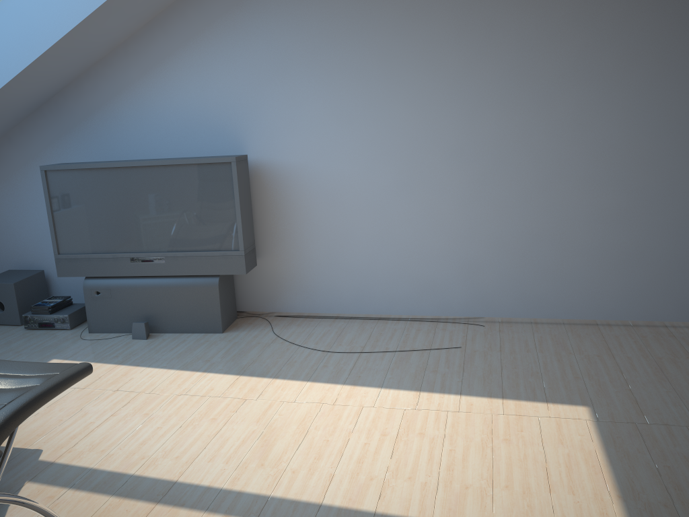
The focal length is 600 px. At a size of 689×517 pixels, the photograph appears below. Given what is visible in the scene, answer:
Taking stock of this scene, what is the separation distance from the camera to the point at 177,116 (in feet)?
16.9

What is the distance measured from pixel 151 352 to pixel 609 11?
4.20 metres

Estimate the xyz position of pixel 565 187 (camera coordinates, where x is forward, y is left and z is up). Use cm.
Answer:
(455, -168, 54)

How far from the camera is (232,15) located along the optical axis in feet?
15.9

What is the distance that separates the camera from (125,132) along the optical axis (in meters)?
5.29

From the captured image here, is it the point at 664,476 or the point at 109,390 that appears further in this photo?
the point at 109,390

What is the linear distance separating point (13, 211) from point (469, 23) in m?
4.52

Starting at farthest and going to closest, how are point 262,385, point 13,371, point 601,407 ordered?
1. point 262,385
2. point 601,407
3. point 13,371

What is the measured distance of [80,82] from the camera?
528 centimetres

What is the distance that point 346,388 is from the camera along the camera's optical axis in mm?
3826

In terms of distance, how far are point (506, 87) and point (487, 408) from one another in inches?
94.8

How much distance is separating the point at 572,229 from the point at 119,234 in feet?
12.0

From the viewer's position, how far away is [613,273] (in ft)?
15.1

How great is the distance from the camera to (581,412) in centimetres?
337

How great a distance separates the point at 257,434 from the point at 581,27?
11.6ft

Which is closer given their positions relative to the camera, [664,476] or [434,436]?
[664,476]

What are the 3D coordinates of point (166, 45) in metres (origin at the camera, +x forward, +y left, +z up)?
(5.02, 1.50, 1.79)

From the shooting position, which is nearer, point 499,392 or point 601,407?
point 601,407

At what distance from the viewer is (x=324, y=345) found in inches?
181

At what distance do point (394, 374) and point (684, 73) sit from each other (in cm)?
293

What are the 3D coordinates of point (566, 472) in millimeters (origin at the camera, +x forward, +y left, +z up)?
(2819, -1047, -1009)

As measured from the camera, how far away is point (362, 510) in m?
2.62

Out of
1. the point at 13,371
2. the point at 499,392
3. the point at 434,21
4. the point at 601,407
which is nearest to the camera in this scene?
the point at 13,371
